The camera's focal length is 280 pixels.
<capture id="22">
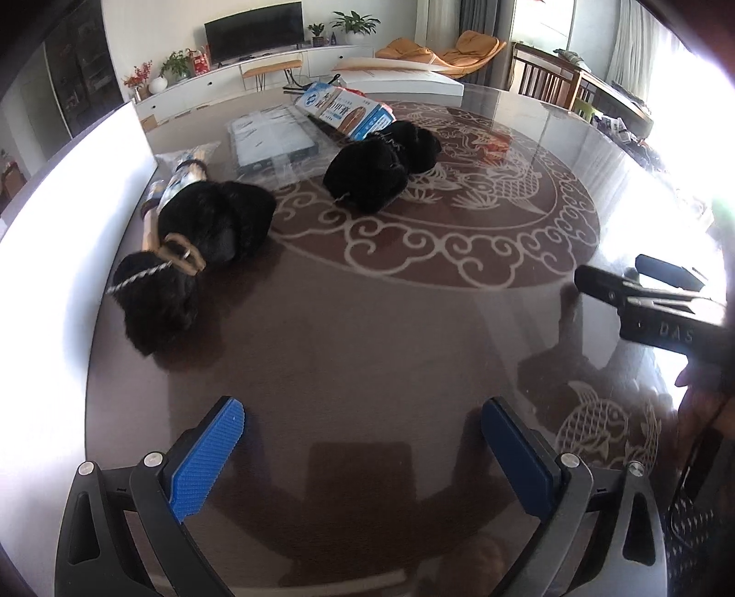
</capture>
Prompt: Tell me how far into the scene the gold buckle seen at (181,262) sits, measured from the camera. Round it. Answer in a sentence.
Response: Its depth is about 12 centimeters.

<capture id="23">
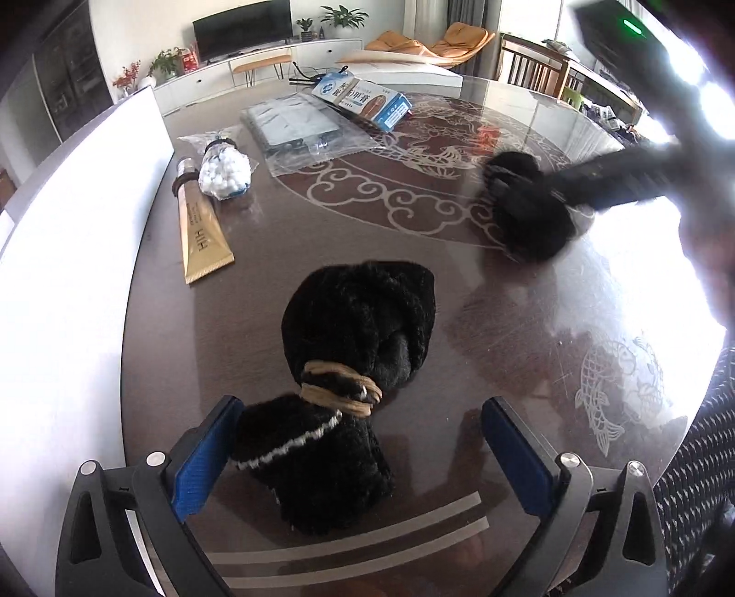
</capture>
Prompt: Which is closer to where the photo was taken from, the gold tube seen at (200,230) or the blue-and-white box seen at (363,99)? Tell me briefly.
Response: The gold tube, it seems.

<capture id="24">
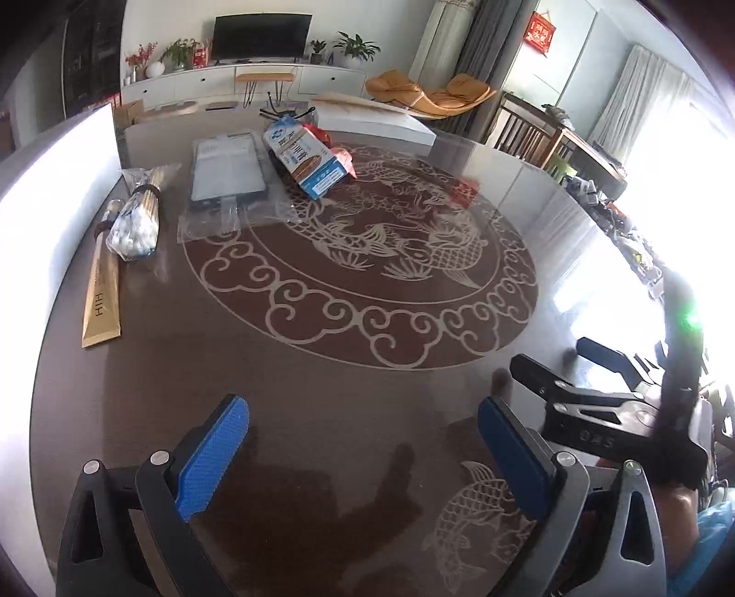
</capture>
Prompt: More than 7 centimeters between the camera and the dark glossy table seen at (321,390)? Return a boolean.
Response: True

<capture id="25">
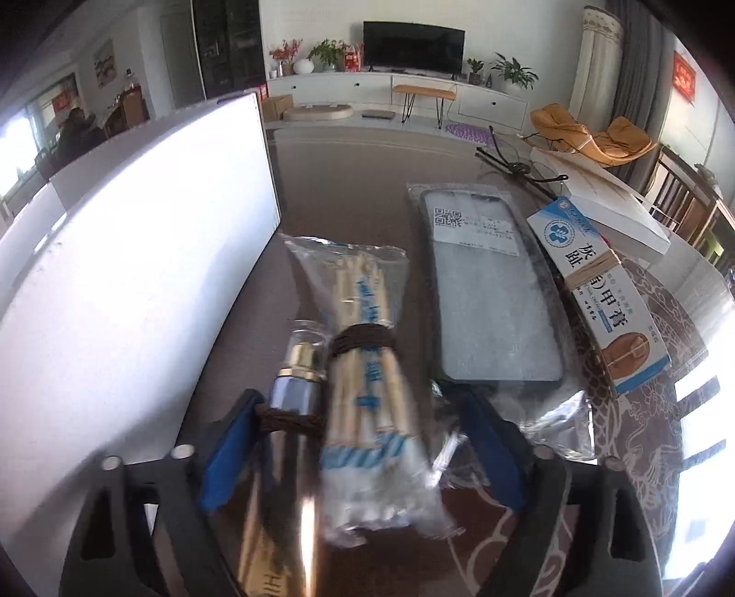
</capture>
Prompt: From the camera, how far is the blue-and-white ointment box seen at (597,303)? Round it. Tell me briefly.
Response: Looks like 14 centimeters.

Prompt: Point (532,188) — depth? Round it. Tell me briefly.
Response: Roughly 27 centimeters.

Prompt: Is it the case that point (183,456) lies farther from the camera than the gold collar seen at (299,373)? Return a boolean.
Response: False

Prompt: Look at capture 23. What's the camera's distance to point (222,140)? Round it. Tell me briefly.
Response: Looks like 19 centimeters.

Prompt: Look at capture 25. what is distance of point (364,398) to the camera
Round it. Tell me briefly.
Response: Somewhere near 10 centimeters.

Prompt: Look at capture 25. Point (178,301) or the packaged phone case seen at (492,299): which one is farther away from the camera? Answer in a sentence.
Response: It would be the packaged phone case seen at (492,299).

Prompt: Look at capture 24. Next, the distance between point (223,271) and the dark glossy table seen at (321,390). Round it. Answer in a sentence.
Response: I get 11 centimeters.

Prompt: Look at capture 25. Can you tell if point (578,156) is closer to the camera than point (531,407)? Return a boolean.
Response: False

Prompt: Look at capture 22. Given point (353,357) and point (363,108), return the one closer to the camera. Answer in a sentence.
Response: Point (353,357) is closest.

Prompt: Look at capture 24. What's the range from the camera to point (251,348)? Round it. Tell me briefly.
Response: 15 centimeters from the camera.

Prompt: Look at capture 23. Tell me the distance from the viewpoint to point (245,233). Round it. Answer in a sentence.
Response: The depth is 17 centimeters.

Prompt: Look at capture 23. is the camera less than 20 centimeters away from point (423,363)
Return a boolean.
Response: True

